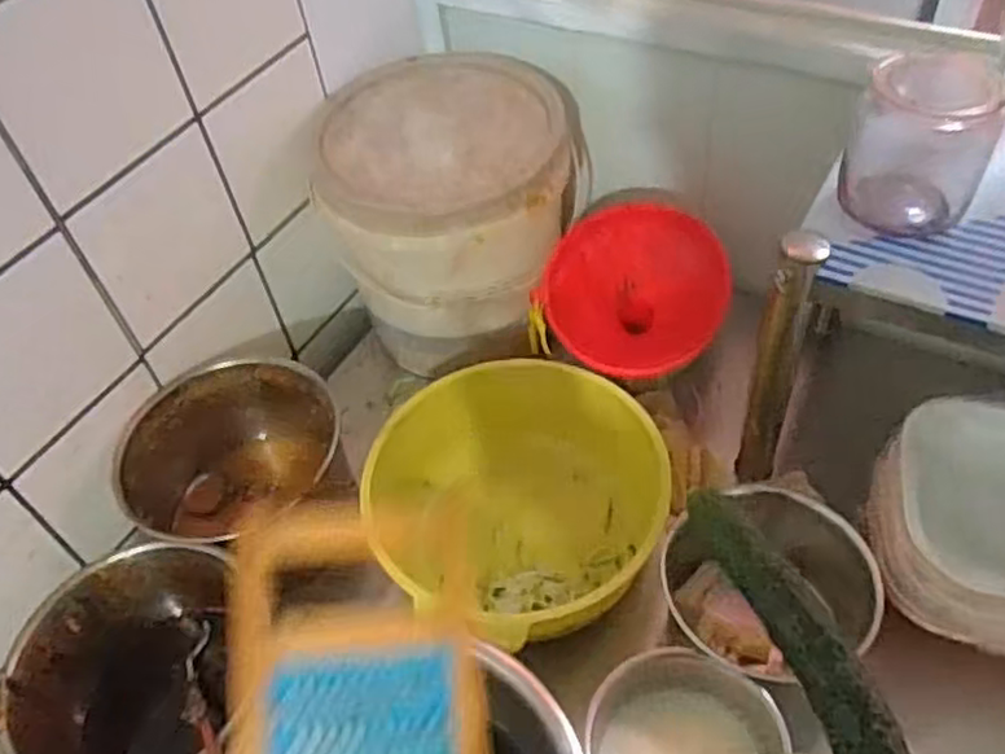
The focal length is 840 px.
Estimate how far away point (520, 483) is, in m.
0.709
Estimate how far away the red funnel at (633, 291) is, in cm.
86.0
